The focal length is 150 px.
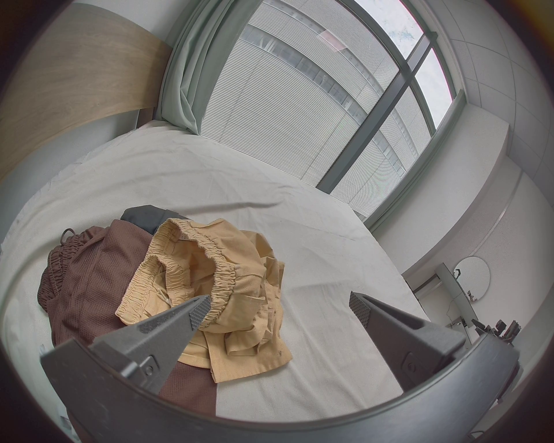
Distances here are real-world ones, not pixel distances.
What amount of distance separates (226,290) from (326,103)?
4.682ft

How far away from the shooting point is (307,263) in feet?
1.549

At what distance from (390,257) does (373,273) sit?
4.862ft

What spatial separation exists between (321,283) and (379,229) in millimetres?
1994

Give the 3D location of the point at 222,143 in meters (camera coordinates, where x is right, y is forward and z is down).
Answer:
(-0.411, 1.016, -0.592)

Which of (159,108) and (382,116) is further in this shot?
(382,116)

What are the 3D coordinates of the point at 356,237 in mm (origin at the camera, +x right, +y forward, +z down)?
(548, 944, 107)

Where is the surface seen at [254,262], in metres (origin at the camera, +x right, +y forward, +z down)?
(-0.039, 0.253, 0.071)

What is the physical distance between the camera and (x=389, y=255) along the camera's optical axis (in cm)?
172.2

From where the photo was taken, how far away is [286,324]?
284 mm

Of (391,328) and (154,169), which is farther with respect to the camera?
(154,169)

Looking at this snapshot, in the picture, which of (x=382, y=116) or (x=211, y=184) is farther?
(x=382, y=116)

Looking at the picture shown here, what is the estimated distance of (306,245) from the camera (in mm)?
547

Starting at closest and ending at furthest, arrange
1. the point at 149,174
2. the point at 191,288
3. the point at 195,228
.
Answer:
the point at 191,288 → the point at 195,228 → the point at 149,174

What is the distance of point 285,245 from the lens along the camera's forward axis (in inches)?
18.93

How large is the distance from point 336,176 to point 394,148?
84.2cm

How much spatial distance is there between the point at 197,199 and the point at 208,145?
1.916ft

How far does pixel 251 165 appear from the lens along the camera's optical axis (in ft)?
2.961

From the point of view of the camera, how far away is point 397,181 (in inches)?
65.03

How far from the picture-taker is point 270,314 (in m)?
0.245

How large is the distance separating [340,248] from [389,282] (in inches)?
16.81

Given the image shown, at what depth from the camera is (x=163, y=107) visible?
62.3 centimetres

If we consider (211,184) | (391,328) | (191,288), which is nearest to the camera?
(391,328)
